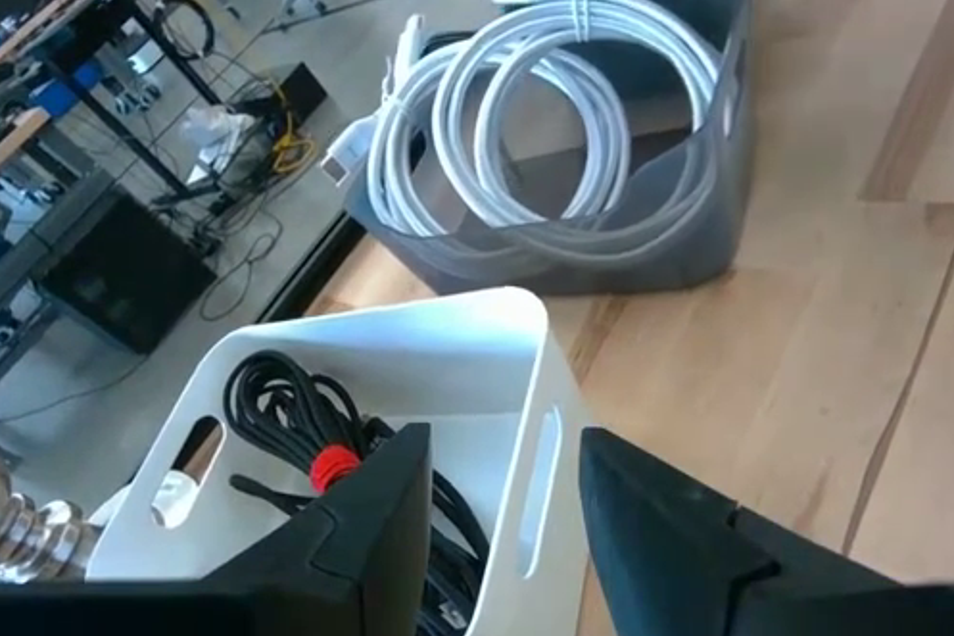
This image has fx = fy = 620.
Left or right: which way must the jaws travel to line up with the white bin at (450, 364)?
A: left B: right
A
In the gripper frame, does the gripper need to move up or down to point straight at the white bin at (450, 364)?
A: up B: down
B
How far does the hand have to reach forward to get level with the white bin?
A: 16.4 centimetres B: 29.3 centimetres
A
